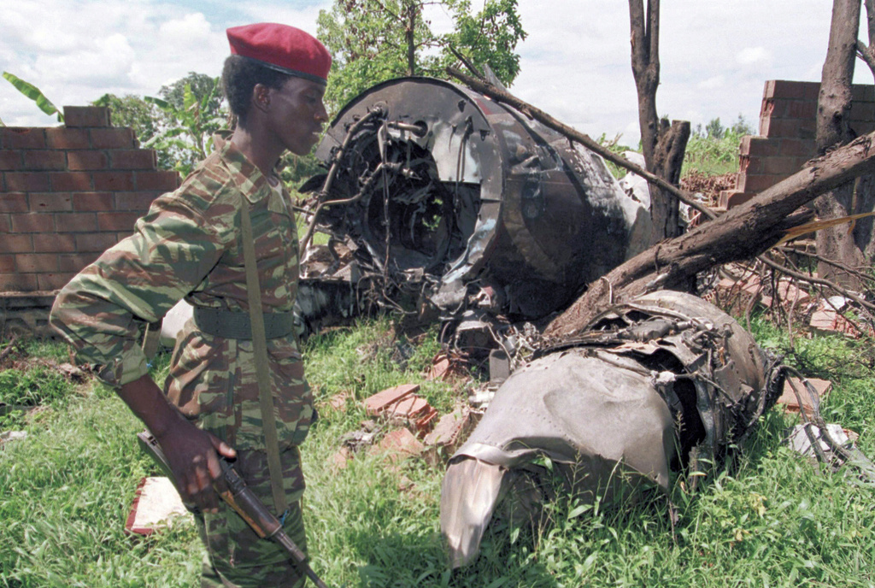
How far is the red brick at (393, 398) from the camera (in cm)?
371.7
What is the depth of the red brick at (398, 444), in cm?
316.6
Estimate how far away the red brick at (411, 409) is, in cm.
353.3
